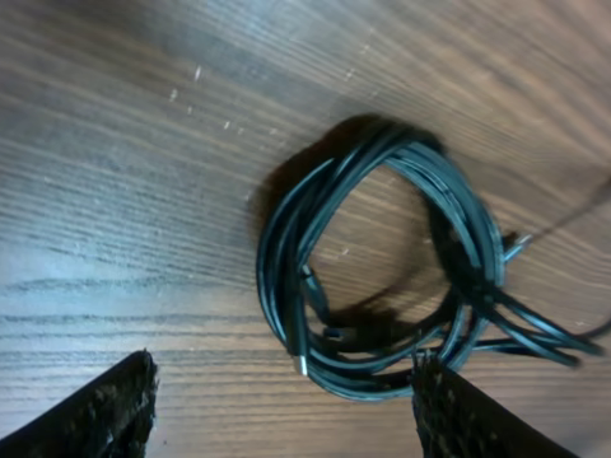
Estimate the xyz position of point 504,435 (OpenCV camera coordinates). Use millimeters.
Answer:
(29, 31, 62)

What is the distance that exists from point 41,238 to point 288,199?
9.0 cm

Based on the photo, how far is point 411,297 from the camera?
21.7cm

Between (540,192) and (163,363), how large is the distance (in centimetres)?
20.0

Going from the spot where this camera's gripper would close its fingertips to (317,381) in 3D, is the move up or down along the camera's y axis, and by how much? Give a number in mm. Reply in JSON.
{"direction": "down", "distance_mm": 36}

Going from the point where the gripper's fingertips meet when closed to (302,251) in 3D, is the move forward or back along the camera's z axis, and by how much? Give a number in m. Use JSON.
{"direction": "forward", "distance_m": 0.066}

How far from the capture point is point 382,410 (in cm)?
26.0

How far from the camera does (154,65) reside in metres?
0.129

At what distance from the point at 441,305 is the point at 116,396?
18.2cm

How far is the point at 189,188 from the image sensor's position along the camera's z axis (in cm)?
15.2

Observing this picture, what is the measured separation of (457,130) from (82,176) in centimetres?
14.7

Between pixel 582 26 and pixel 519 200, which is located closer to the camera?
pixel 582 26

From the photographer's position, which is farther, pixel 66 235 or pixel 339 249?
pixel 339 249

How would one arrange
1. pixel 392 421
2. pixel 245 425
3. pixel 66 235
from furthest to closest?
pixel 392 421, pixel 245 425, pixel 66 235

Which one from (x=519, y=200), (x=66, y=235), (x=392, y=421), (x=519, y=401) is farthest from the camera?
(x=519, y=401)

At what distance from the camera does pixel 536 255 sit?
0.232 meters

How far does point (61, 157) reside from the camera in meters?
0.133

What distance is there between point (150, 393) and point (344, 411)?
0.592ft

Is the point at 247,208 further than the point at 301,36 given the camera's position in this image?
Yes

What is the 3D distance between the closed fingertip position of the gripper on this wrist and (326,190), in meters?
0.078

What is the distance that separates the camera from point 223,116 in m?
0.143

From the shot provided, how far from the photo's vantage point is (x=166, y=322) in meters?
0.178

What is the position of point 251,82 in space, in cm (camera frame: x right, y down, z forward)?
(-1.9, -5.0, 14.0)

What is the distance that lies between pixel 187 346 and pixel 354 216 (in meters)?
0.096

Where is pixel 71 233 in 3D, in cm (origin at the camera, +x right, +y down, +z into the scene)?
(-8.5, 0.2, 14.6)

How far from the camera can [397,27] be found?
0.483 ft

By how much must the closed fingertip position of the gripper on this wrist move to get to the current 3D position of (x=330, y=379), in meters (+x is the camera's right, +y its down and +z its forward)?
(0.016, 0.037, 0.099)
